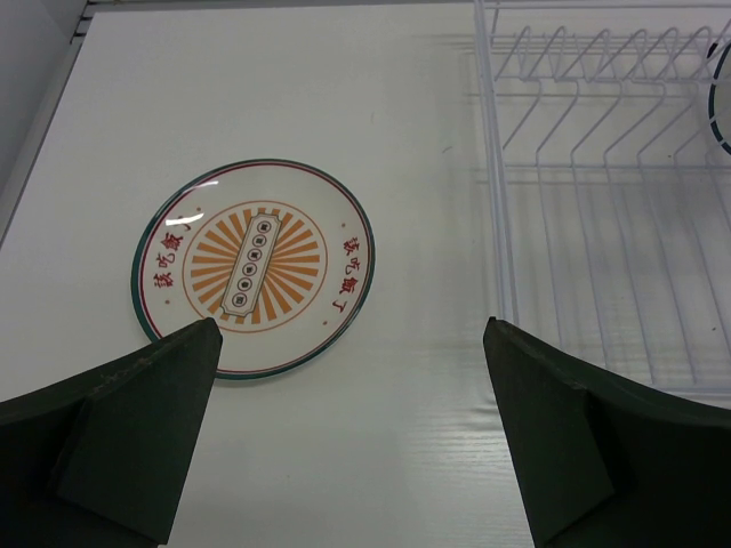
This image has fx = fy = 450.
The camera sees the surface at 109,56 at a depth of 511 mm.
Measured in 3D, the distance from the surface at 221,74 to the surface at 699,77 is 509 mm.
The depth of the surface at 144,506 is 99 mm.
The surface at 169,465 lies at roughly 111 mm from the camera.
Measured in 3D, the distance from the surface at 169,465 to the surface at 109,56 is 559 mm.
